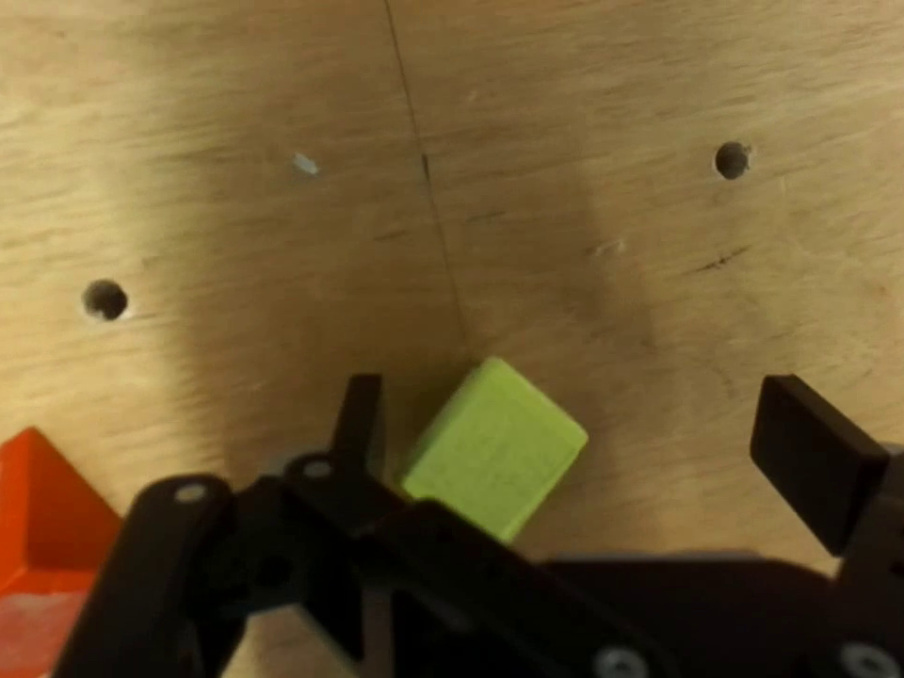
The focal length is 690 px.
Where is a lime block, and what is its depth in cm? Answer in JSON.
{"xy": [498, 448], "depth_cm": 14.4}
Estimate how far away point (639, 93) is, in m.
0.175
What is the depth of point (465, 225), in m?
0.170
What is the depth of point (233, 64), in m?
0.159
